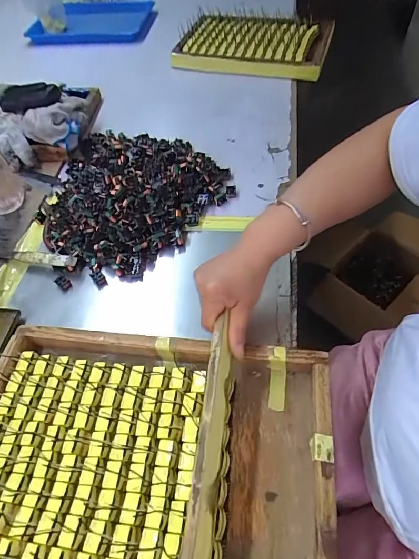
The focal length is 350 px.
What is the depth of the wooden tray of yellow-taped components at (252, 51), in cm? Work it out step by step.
Opposite edges: (178, 40), (327, 52)
Real size ≈ 34.4 cm
Apparent size = √((327 - 178)² + (52 - 40)²) = 149 px
Depth = focal length · real size / apparent size = 350 · 34.4 / 149 = 80.8 cm
